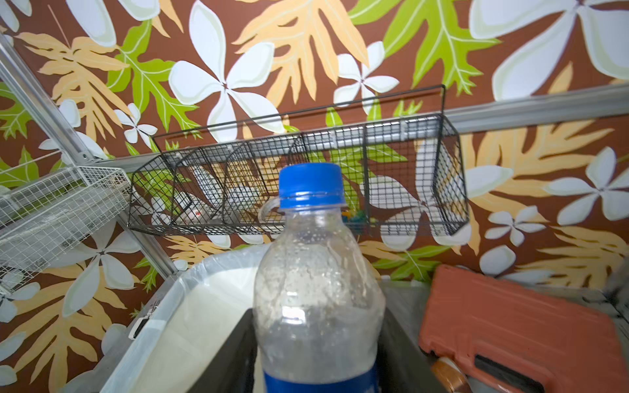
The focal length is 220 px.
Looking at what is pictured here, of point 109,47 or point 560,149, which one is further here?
point 109,47

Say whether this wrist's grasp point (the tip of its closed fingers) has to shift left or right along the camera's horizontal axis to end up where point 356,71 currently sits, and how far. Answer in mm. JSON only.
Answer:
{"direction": "right", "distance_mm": 68}

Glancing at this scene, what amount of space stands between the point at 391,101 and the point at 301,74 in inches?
6.12

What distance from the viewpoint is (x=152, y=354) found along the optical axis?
25.7 centimetres

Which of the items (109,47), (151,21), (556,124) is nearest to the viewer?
(556,124)

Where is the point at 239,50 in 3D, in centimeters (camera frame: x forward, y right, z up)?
(36.8, -12.5, 22.6)

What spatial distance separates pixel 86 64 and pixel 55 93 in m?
0.144

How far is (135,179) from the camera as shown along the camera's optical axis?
0.590 metres

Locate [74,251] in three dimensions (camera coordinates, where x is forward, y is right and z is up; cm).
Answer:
(56.3, -61.4, -13.4)

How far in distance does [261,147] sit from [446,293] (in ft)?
1.542

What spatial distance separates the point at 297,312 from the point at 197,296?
12.42 inches

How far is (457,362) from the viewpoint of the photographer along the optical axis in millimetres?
375

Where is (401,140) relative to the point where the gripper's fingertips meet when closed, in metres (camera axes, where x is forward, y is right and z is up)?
(0.266, 0.144, 0.135)

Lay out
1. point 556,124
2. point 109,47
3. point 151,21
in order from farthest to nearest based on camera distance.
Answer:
point 109,47 > point 151,21 > point 556,124

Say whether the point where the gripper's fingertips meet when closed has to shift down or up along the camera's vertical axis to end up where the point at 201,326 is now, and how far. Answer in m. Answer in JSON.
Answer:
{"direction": "down", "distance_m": 0.131}

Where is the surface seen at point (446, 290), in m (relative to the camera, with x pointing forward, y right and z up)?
(0.466, 0.278, -0.187)

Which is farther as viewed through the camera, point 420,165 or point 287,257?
point 420,165

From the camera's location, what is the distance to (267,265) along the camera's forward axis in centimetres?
8.6

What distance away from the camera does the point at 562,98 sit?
30.0cm

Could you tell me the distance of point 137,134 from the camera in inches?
20.13

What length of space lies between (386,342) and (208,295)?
0.331 metres

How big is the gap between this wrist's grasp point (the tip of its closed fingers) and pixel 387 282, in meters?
0.549

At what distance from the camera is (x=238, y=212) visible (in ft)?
1.914

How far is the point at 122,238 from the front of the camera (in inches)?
26.45

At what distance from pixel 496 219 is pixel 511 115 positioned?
0.687 ft

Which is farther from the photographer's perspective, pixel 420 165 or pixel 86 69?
pixel 86 69

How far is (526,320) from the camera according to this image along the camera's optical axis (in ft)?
1.288
